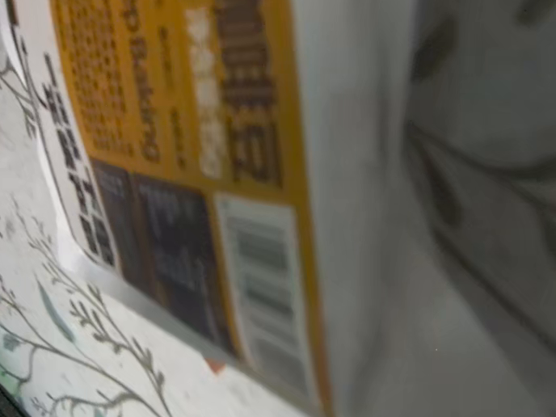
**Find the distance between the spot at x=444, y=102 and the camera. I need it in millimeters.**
71 mm or so.

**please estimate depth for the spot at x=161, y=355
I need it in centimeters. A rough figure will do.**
Looks like 14 cm.

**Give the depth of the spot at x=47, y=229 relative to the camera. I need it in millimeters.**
Close to 165 mm.

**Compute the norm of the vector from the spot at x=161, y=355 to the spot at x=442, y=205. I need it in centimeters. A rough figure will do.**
My estimate is 9 cm.

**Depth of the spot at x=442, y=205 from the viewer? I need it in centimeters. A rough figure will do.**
Close to 8 cm.

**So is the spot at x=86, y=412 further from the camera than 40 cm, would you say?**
nope

